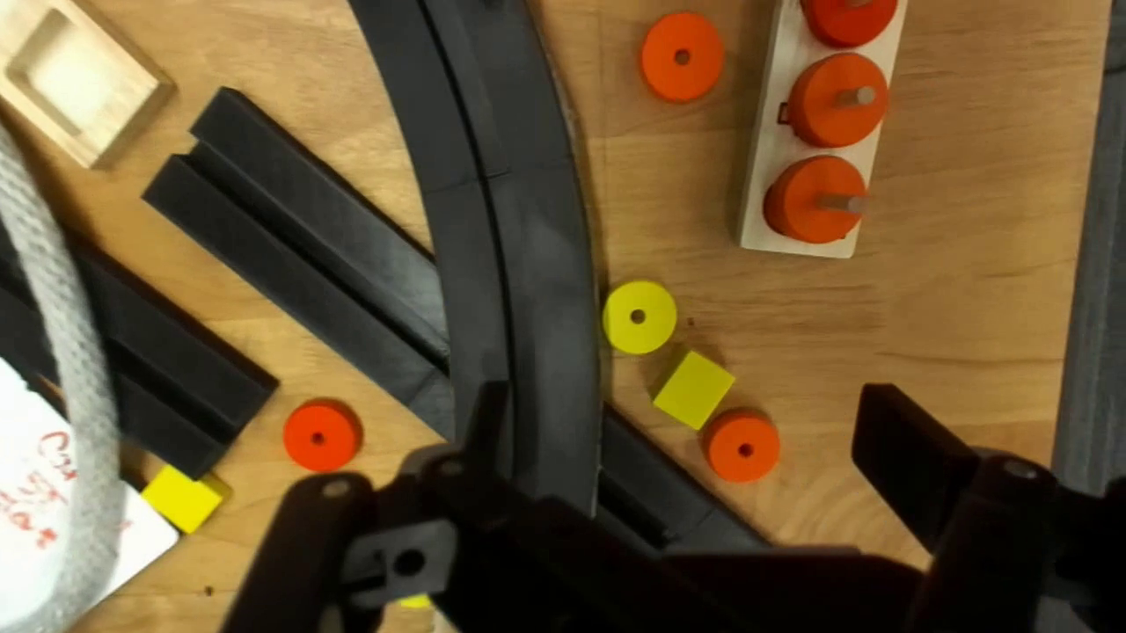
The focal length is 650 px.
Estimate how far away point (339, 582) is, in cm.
8.9
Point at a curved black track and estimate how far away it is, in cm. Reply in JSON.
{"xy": [519, 219], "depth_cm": 26.8}
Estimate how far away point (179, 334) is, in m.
0.317
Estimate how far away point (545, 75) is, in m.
0.255
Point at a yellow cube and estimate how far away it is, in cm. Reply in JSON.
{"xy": [694, 390], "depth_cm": 31.7}
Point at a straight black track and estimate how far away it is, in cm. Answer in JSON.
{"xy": [325, 255], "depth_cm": 31.2}
